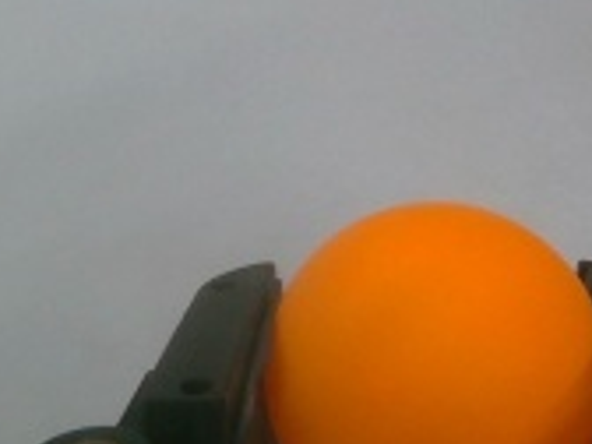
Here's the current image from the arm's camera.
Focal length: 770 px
Give the depth of the surface at (1, 192) relative to the camera.
(A) 417 millimeters
(B) 223 millimeters
B
How far would I have to move to get from the surface at (371, 382) to the surface at (1, 192) in a straight line?
(A) 346 millimeters
(B) 179 millimeters
B
In this photo, does the surface at (456, 308) lie less than 53 millimeters from the point the shot was taken from?
(A) Yes
(B) No
B
Between the surface at (371, 382) and the surface at (357, 75), which is at greater depth?
(A) the surface at (357, 75)
(B) the surface at (371, 382)
A
In this photo, does the surface at (308, 26) lie less than 400 millimeters from the point the shot was taken from?
(A) No
(B) Yes
B
